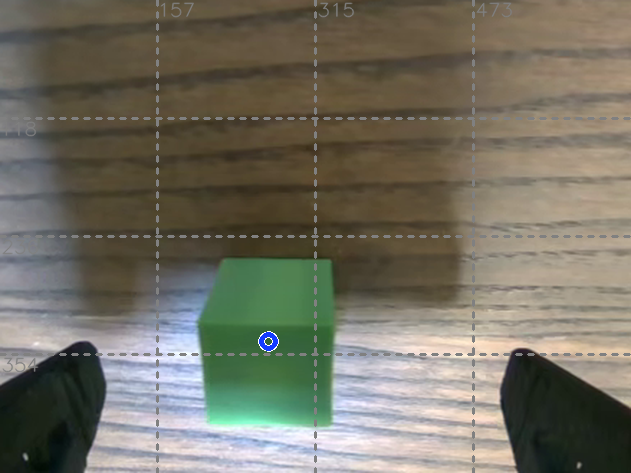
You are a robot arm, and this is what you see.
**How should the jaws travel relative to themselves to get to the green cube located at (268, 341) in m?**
Move 0.006 metres left, 0.012 metres up and 0.004 metres back.

